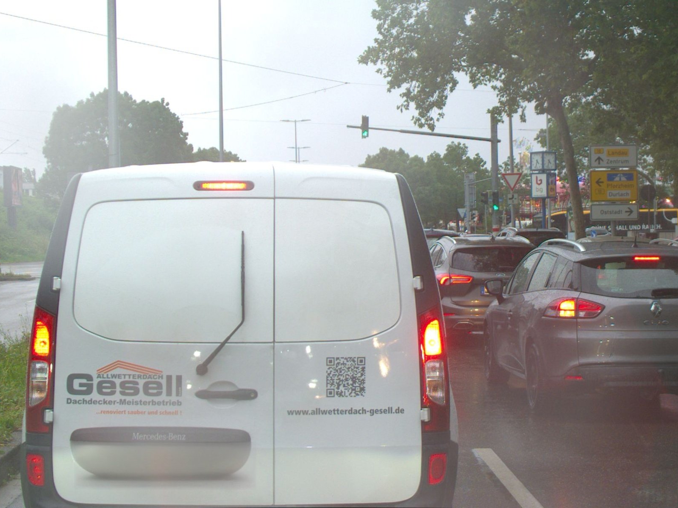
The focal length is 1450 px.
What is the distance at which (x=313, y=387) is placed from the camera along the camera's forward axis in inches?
215

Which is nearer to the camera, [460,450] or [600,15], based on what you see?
[460,450]

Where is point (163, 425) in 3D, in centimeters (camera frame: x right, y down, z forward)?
(-66, 65, 549)

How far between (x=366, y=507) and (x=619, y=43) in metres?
34.1

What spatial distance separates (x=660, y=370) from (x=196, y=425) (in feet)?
21.7

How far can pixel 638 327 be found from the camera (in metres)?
11.4

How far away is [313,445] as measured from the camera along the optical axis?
547cm

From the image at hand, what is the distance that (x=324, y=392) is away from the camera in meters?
5.49

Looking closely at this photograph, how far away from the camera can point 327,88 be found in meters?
5.55

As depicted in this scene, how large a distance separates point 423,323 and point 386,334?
0.50 feet

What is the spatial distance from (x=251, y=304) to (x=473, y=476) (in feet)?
3.49

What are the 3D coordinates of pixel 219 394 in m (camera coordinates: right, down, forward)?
(-0.45, 0.52, 5.46)

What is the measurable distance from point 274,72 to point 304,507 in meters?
1.63

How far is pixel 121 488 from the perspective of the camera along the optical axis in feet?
17.9

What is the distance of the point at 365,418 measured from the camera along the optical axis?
5512 millimetres

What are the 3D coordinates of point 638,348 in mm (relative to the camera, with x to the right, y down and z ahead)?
(2332, 729, 11341)

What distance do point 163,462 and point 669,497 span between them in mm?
6755

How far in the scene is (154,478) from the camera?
5.44 metres

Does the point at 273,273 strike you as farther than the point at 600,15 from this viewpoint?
No

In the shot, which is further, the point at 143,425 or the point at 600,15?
the point at 600,15

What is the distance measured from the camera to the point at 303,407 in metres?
5.47
